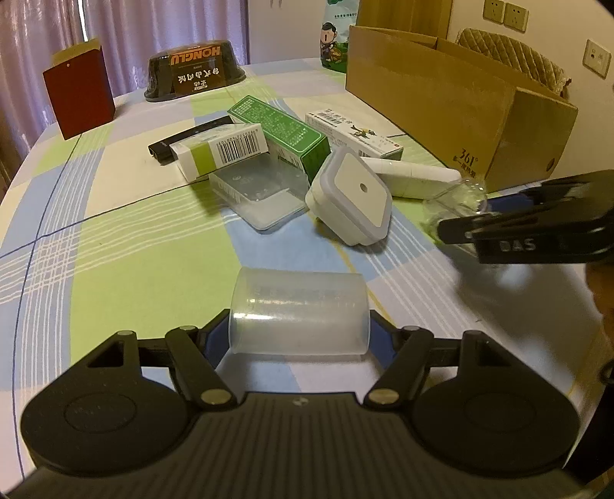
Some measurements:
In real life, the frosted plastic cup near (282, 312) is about 0.069 m long.
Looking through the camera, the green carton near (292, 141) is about 0.221 m away.
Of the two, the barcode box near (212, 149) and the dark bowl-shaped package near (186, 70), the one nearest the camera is the barcode box.
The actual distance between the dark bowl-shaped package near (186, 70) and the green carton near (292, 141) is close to 0.379 m.
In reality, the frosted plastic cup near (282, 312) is 0.044 m wide.
